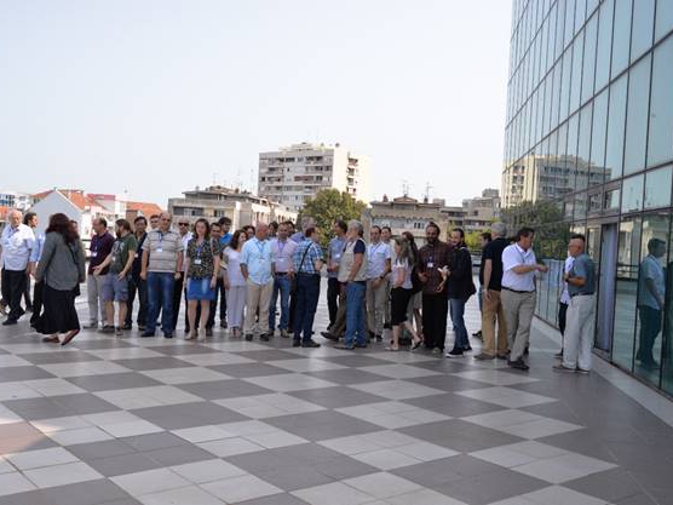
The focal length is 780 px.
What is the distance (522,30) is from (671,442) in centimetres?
2199

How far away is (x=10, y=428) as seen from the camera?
5953 mm

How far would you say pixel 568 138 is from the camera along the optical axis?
16.4 metres

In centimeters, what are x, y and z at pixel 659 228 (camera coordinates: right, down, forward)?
(397, -30, 956)

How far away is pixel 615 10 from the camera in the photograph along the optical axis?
12.9 m

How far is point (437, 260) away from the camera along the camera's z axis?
1168 centimetres

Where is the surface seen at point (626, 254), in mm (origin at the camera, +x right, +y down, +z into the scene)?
(4092, 34, 10958)

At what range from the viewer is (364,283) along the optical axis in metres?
11.8

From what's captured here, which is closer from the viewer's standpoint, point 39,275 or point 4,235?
point 39,275

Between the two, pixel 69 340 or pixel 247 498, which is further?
pixel 69 340

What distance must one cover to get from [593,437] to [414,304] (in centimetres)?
616

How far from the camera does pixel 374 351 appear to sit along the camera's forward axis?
1148cm

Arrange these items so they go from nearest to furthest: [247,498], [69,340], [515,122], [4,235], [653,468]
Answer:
[247,498] → [653,468] → [69,340] → [4,235] → [515,122]

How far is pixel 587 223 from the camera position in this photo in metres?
14.0

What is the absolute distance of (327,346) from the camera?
11737 mm

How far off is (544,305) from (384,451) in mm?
13055

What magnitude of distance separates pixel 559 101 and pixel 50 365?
13.2m

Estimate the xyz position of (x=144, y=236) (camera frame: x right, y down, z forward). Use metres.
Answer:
(-3.11, -0.25, 12.68)

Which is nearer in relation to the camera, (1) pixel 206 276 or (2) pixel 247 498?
(2) pixel 247 498

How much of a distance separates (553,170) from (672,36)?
28.7ft

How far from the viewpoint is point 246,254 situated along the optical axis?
39.8 feet

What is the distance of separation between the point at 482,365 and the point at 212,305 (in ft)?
15.4

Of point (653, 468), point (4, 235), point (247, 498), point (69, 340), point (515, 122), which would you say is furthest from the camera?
point (515, 122)
